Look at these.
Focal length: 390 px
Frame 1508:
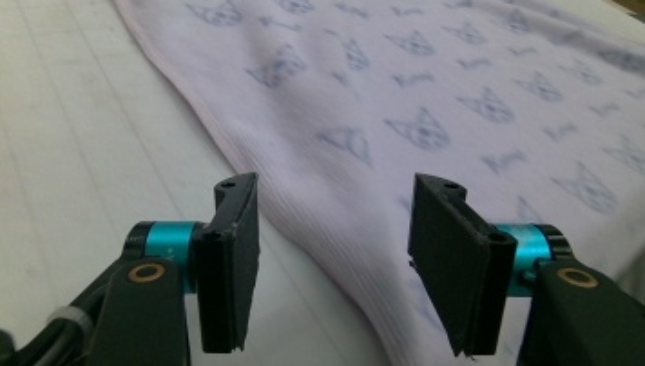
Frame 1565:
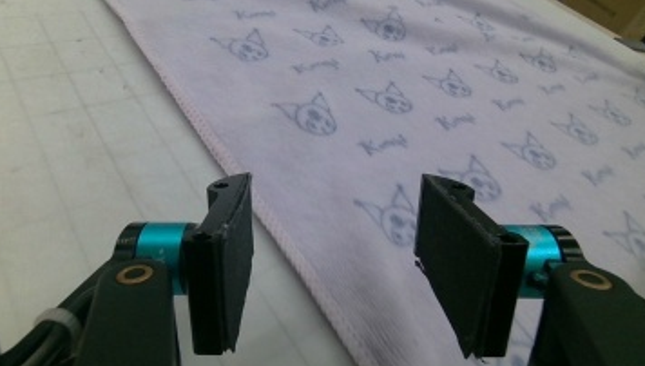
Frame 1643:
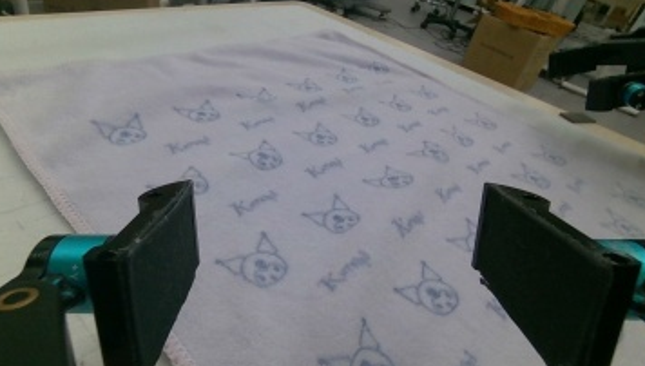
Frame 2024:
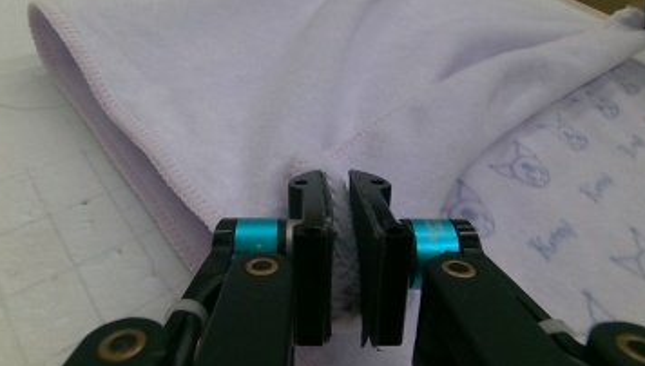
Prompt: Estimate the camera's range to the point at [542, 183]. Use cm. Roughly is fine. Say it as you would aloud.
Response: Nineteen centimetres

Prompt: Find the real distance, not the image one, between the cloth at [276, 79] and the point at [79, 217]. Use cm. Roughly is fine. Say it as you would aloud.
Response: Eleven centimetres

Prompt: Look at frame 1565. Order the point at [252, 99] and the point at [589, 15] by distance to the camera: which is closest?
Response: The point at [252, 99]

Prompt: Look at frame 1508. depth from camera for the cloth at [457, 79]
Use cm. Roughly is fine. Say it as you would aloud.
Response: Twenty-three centimetres

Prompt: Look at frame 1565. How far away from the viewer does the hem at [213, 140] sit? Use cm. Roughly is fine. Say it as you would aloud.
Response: Sixteen centimetres

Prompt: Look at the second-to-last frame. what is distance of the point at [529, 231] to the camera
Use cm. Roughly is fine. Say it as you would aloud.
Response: Eight centimetres

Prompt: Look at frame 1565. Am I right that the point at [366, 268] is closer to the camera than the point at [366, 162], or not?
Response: Yes

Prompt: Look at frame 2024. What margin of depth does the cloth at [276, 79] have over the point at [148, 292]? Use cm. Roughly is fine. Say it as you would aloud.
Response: Seven centimetres

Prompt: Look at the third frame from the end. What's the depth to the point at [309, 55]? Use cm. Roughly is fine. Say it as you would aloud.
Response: Twenty-three centimetres

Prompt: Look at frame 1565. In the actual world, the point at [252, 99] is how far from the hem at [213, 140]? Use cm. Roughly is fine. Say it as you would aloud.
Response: Four centimetres

